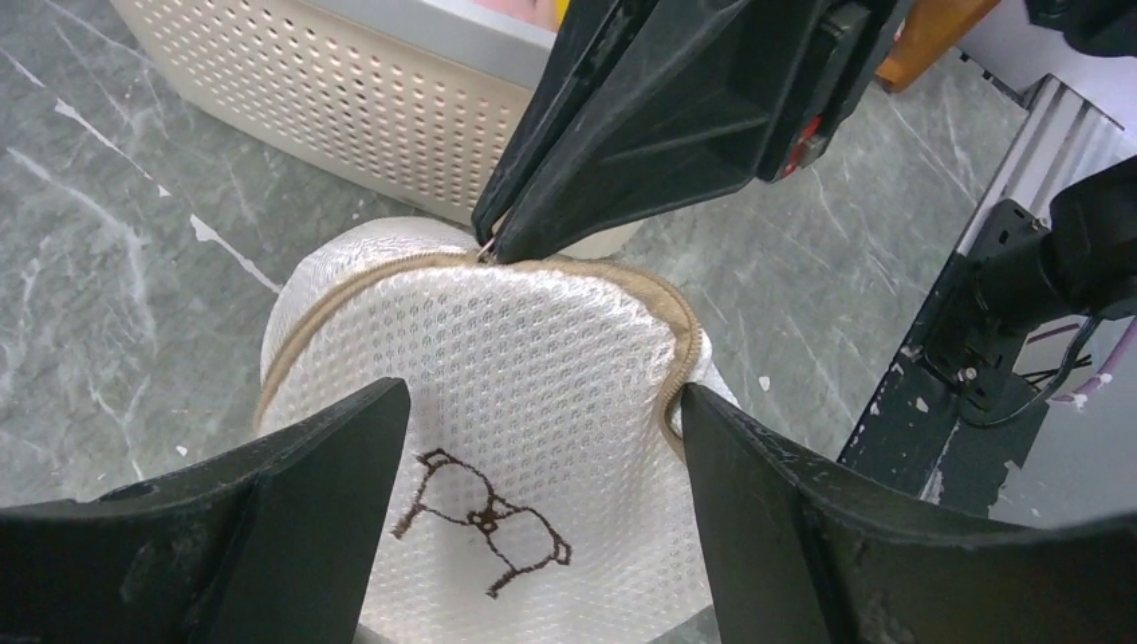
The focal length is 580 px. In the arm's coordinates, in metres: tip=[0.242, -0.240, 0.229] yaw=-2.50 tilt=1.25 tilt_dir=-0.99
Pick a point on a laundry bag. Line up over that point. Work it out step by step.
Laundry bag: pixel (546, 352)
Spot straight below the gripper: (541, 396)
Gap right in the picture ≈ 0.000 m
Gap up in the picture ≈ 0.010 m
Picture right, in the arm's axes = (cos(yaw), sin(yaw)) = (cos(-2.50), sin(-2.50)) = (-0.801, -0.598)
Picture up, in the arm's axes = (-sin(yaw), cos(yaw)) = (0.598, -0.801)
Move = gap right · picture right + gap up · picture up = 0.000 · (-0.801, -0.598) + 0.010 · (0.598, -0.801) = (0.006, -0.008) m
Target = tip + move = (0.242, -0.240) + (0.006, -0.008) = (0.248, -0.248) m
Length of the move = √(0.006² + (-0.008)²) = 0.010 m
Lined up to begin with (within 0.02 m)? 0.010 < 0.02, so yes
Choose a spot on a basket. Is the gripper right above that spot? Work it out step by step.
Basket: pixel (381, 86)
Spot straight below the gripper: (541, 396)
Gap right in the picture ≈ -0.069 m
Gap up in the picture ≈ 0.168 m
Picture right, in the arm's axes = (cos(yaw), sin(yaw)) = (cos(-2.50), sin(-2.50)) = (-0.801, -0.598)
Picture up, in the arm's axes = (-sin(yaw), cos(yaw)) = (0.598, -0.801)
Move = gap right · picture right + gap up · picture up = -0.069 · (-0.801, -0.598) + 0.168 · (0.598, -0.801) = (0.156, -0.093) m
Target = tip + move = (0.242, -0.240) + (0.156, -0.093) = (0.398, -0.333) m
Length of the move = √(0.156² + (-0.093)²) = 0.182 m
Lined up (within 0.02 m)? 0.182 ≥ 0.02, so no
